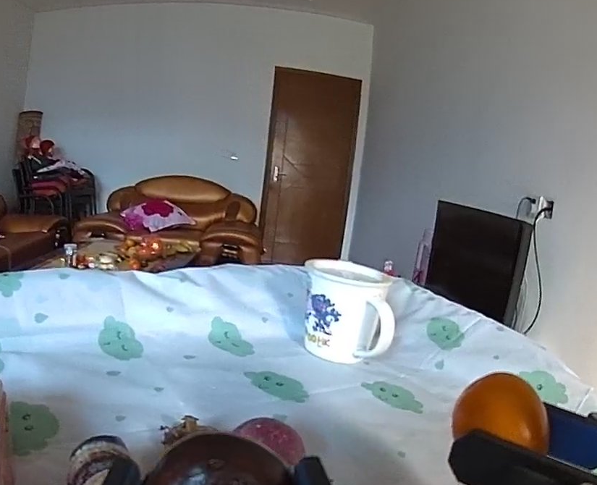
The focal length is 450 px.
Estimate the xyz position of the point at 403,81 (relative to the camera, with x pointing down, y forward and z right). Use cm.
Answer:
(-135.3, 342.7, 88.8)

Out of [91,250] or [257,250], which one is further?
[257,250]

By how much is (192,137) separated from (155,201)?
3.096 feet

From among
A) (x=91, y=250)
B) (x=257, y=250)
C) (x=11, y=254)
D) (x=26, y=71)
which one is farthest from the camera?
(x=26, y=71)

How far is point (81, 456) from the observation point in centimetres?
19.7

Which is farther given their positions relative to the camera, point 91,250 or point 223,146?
point 223,146

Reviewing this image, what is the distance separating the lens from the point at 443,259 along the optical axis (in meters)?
2.039

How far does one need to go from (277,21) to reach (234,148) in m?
1.486

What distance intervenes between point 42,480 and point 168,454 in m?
0.185

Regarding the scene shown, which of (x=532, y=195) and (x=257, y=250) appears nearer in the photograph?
(x=532, y=195)

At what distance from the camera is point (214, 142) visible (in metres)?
4.319

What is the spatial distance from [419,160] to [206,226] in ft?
5.986

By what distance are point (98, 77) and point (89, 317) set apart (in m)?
4.446

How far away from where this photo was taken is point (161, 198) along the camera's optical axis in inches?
150.94

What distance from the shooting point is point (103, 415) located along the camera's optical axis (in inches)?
11.36

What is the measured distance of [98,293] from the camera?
1.450 feet

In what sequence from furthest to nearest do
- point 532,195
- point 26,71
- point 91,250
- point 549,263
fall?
point 26,71
point 91,250
point 532,195
point 549,263

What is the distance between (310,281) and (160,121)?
4.167 meters

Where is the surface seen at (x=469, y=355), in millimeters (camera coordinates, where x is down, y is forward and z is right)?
(119, 480, 203)

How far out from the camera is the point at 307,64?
14.283ft

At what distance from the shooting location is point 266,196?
4476 mm

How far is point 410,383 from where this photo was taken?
1.465 ft

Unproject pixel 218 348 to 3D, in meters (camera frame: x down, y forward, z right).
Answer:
(0.112, 0.454, -0.085)
